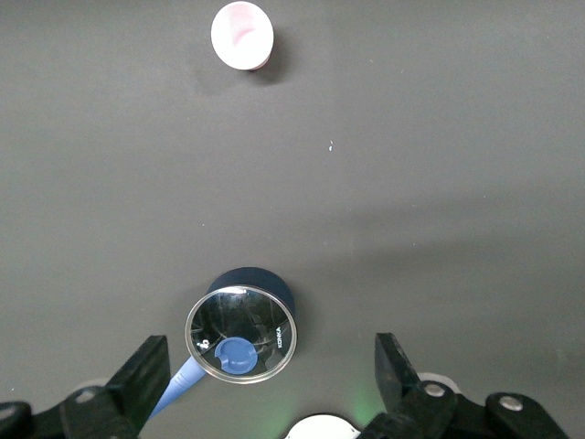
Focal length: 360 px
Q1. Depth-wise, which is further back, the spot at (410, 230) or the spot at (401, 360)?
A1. The spot at (410, 230)

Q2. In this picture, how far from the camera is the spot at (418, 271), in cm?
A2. 59.8cm

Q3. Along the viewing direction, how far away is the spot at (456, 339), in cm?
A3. 63.3cm

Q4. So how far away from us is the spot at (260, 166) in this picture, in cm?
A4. 55.4cm

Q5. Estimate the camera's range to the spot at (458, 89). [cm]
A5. 51.7cm

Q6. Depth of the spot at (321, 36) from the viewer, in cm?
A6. 50.1cm

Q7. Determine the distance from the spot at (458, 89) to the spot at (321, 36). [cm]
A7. 21.5cm

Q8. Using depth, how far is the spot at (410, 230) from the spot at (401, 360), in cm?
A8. 48.0cm

